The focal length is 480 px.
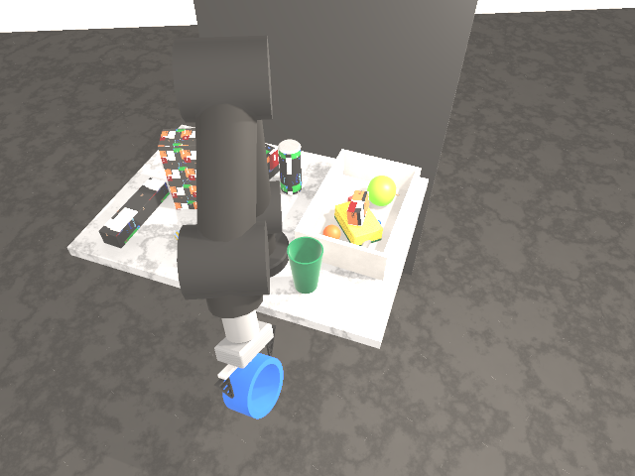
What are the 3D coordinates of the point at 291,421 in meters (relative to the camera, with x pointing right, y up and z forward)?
(-0.078, -0.549, 1.436)

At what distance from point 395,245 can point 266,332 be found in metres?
0.427

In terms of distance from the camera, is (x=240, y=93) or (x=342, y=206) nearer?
(x=240, y=93)

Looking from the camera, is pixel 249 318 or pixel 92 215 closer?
pixel 249 318

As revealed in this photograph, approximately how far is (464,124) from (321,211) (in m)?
1.624

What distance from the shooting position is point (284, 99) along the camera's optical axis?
4.732ft

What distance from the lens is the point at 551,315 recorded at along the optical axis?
66.69 inches

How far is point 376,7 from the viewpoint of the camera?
1.162 metres

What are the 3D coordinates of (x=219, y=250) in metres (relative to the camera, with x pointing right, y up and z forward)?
(-0.126, -0.016, 0.621)

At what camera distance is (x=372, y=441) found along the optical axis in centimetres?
139.8

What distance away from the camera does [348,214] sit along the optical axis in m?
1.039

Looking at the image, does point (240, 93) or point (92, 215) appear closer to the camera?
point (240, 93)

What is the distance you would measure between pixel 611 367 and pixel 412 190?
102.3 centimetres

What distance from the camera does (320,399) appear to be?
1484 mm

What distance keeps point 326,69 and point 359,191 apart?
0.444 meters

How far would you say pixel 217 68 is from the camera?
572 millimetres

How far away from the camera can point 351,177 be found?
48.49 inches
